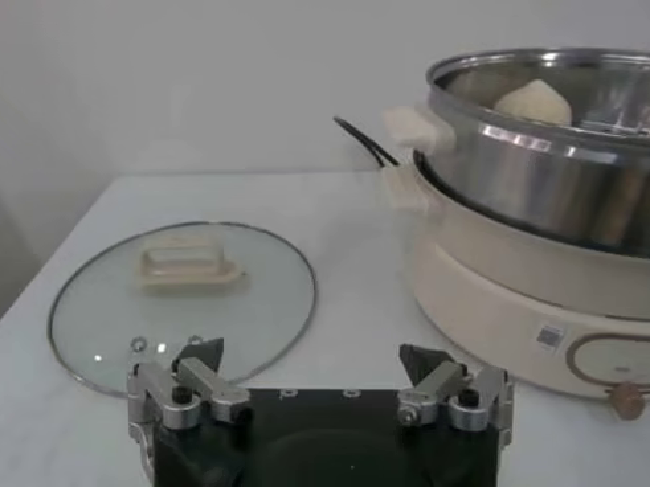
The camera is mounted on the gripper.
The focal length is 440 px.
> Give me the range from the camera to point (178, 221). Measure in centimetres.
About 58.7cm.
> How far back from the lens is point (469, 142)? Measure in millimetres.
I'd estimate 309mm.
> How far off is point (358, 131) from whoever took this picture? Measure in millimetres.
Around 686mm.
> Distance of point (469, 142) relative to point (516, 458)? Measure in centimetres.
Roughly 22.7cm in a straight line.
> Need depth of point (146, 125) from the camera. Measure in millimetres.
Somewhere near 667mm.
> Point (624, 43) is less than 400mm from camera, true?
no
